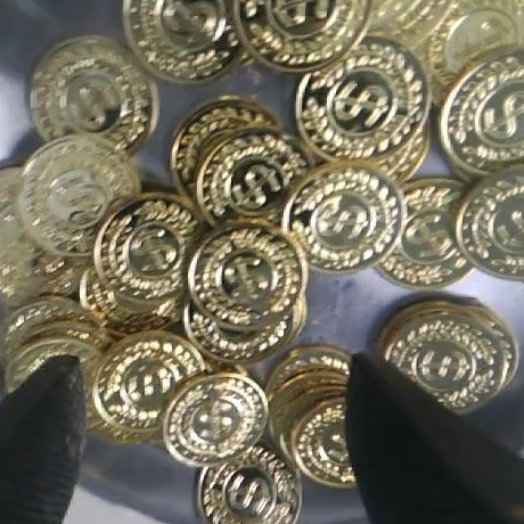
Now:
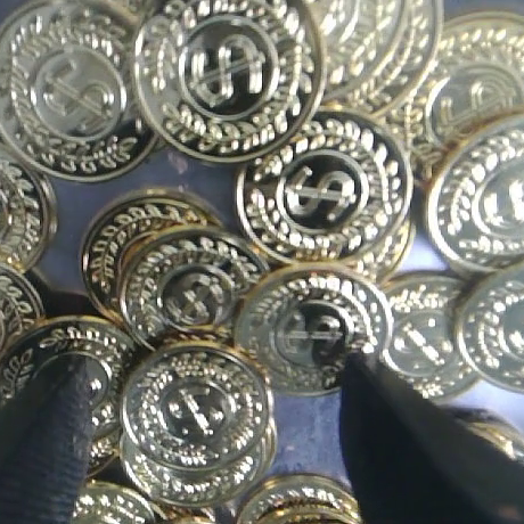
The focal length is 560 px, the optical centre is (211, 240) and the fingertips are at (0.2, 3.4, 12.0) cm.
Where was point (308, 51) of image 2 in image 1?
out of view
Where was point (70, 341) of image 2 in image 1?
[155, 213]
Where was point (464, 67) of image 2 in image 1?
[476, 10]
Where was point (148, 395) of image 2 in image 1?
[211, 262]
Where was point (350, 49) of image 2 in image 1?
out of view
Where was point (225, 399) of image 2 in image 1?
[270, 270]
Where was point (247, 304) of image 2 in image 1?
[295, 192]
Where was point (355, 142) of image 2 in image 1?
[391, 62]
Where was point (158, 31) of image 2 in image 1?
out of view
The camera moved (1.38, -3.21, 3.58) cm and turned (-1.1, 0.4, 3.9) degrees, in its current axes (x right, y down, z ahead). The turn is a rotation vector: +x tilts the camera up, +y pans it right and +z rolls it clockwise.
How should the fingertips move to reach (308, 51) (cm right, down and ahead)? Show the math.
Match in image 1: out of view, so can't triangulate
Estimated depth ~ 10.3 cm
Right of the camera = (x - centre x) * depth / focal length = (308 - 211) * 10.3 / 560 = 1.8 cm
Down from the camera = (y - centre y) * depth / focal length = (51 - 240) * 10.3 / 560 = -3.5 cm
From the fingertips = (right, down, depth) - fingertips = (1.8, -3.5, 10.3) - (0.2, 3.4, 12.0) = (1.6, -6.9, -1.7) cm
Between the fingers? no
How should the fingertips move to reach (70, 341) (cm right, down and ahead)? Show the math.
Match in image 1: (155, 213)
Lens distortion: small
Corrected for the turn = (155, 213) rotated by (1.1, -0.4, -3.9) degrees = (149, 206)
Parallax in y = 206 - 341 = -135 px
Pixels from centre = 206 - 240 = -34 px
Depth = (focal length * move down - pixels from centre * move ahead) / parallax = (560 * (-3.21) - (-34) * 3.58) / (-135) = (-1797.6 - (-121.72)) / (-135) = -1675.88 / (-135) = 12.4 cm
Right of the camera = (x - centre x) * depth / focal length = (70 - 211) * 12.4 / 560 = -3.1 cm
Down from the camera = (y - centre y) * depth / focal length = (341 - 240) * 12.4 / 560 = 2.2 cm
From the fingertips = (right, down, depth) - fingertips = (-3.1, 2.2, 12.4) - (0.2, 3.4, 12.0) = (-3.3, -1.2, 0.4) cm
Between the fingers? maybe
